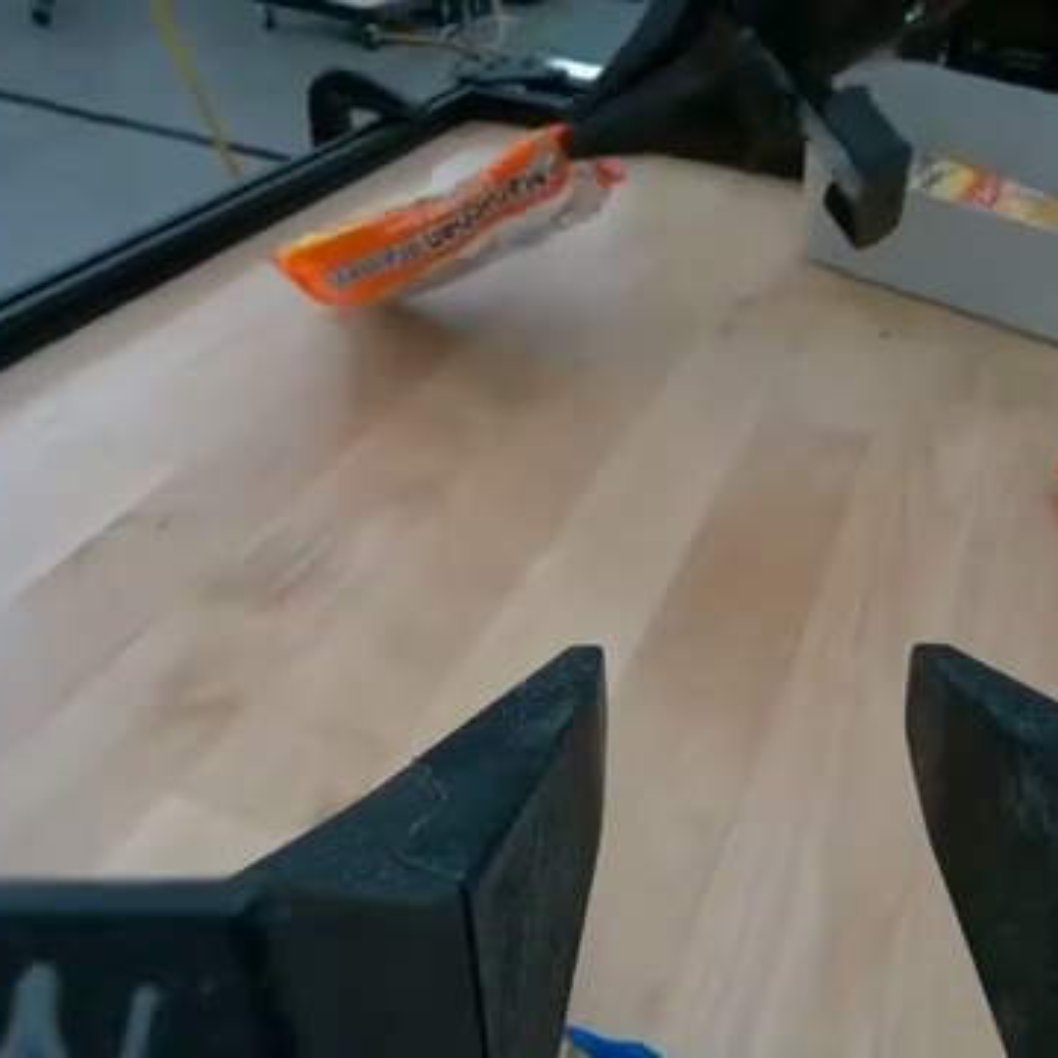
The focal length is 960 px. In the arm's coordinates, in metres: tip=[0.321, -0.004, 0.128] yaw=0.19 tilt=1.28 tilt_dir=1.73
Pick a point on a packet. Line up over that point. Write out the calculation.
Packet: pixel (448, 218)
Where the gripper would land: below the picture
Offset right in the picture ≈ -0.098 m
Offset up in the picture ≈ 0.310 m
Picture right, in the arm's axes = (cos(yaw), sin(yaw)) = (cos(0.19), sin(0.19)) = (0.982, 0.189)
Picture up, in the arm's axes = (-sin(yaw), cos(yaw)) = (-0.189, 0.982)
Move = offset right × picture right + offset up × picture up = -0.098 × (0.982, 0.189) + 0.310 × (-0.189, 0.982) = (-0.155, 0.286) m
Goal = tip + move = (0.321, -0.004) + (-0.155, 0.286) = (0.166, 0.282) m
Length of the move = √((-0.155)² + 0.286²) = 0.325 m
Already lined up (within 0.02 m)? 0.325 ≥ 0.02, so no
